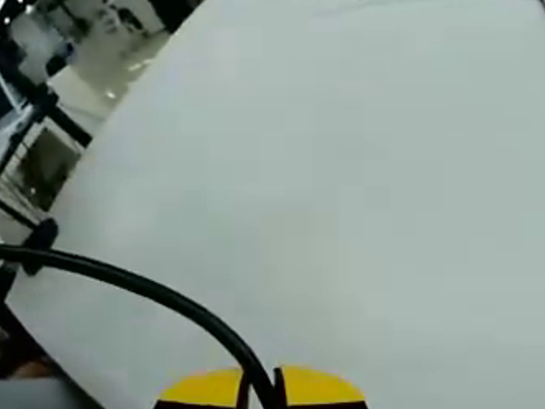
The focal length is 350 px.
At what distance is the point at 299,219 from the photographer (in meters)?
0.280

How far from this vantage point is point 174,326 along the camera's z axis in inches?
10.82

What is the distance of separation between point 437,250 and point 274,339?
125 mm

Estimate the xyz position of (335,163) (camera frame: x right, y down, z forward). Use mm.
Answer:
(55, -35, 295)

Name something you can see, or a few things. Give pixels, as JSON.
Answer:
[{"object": "cable", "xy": [143, 289]}]

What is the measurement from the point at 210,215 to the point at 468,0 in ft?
1.360

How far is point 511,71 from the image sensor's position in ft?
0.828

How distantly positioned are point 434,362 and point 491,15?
0.375 m

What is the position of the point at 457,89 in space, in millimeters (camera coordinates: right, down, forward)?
(170, -103, 273)

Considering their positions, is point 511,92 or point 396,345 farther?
point 511,92

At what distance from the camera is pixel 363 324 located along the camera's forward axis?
0.677ft

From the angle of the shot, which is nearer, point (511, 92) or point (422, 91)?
point (511, 92)

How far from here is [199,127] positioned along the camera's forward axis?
17.46 inches

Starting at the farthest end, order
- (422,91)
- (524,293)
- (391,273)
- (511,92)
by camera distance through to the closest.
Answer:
1. (422,91)
2. (511,92)
3. (391,273)
4. (524,293)

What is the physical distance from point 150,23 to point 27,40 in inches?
98.16

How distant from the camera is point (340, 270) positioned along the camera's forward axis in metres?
0.236

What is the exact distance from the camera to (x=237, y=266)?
0.282 m

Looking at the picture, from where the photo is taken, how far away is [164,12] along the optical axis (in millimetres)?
3186
